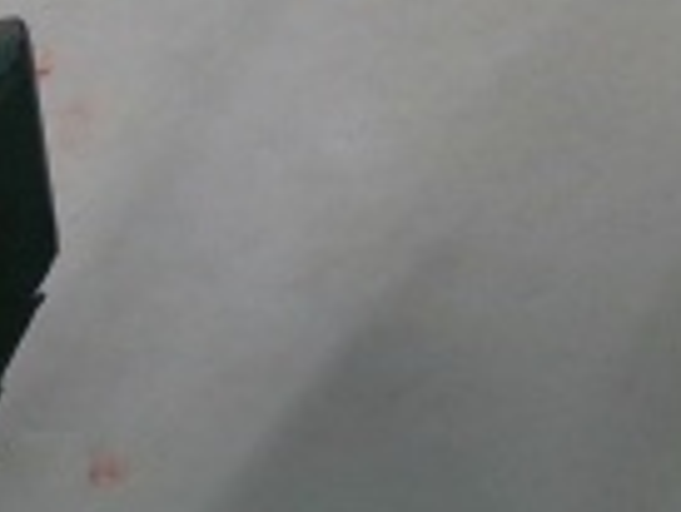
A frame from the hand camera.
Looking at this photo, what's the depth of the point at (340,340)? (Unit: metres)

0.126m

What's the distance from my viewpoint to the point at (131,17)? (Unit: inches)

6.0in

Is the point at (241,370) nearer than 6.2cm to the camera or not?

no

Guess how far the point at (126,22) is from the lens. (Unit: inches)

6.0in

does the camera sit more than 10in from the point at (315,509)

no

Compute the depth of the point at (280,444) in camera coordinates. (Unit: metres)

0.123m

